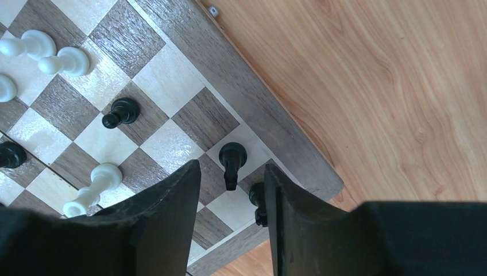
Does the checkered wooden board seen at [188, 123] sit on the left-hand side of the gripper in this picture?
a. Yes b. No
a
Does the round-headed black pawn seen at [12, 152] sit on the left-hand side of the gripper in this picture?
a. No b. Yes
b
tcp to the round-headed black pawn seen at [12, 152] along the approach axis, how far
0.008 m
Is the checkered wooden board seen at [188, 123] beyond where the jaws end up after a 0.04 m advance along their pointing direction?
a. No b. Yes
a
